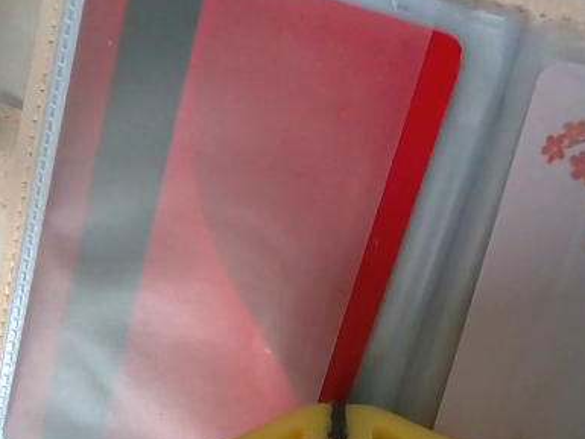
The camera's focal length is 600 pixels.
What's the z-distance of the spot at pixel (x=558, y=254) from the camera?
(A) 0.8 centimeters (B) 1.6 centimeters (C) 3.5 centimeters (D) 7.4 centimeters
(D) 7.4 centimeters
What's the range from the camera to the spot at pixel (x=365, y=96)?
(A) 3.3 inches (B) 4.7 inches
(A) 3.3 inches
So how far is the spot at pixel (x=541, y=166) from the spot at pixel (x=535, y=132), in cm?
0.4 centimeters
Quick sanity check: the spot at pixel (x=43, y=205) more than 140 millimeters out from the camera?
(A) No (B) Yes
(A) No
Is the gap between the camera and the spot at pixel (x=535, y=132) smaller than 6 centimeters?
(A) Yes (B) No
(B) No
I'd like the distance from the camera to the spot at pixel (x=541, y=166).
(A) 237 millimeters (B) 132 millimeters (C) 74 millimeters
(C) 74 millimeters
